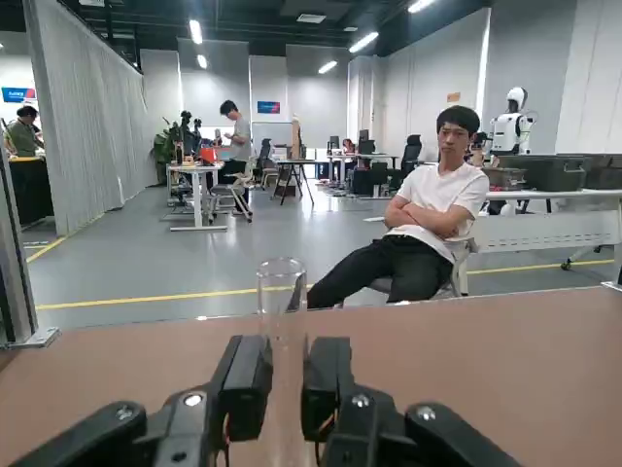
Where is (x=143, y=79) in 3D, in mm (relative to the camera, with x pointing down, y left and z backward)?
(-2689, 2899, -6342)

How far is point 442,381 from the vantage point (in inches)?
18.74

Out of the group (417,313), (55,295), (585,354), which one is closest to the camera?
(585,354)

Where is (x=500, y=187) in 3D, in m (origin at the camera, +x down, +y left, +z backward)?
(-0.328, -1.216, -2.445)

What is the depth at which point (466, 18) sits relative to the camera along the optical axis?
5522 millimetres

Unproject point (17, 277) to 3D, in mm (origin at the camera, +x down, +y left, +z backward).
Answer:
(58, 425, -535)

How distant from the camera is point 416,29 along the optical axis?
6.327 metres

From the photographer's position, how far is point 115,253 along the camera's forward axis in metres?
3.551

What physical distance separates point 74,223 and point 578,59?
5.951 meters

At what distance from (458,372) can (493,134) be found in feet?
12.734

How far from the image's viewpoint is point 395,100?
700.2cm

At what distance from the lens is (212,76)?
6.472 metres

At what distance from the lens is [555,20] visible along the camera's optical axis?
4.376m

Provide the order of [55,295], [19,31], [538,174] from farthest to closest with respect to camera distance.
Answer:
[19,31]
[55,295]
[538,174]

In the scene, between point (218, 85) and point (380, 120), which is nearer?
point (218, 85)

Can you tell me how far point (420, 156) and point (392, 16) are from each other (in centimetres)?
237.8

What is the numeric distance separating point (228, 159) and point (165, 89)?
258.8 cm

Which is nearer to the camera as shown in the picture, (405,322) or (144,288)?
(405,322)

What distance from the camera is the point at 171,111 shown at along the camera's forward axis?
651.5 centimetres

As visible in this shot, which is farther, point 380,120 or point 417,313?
point 380,120

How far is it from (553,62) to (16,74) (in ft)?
25.388

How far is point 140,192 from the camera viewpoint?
6798 millimetres

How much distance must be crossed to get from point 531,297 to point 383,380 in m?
0.431
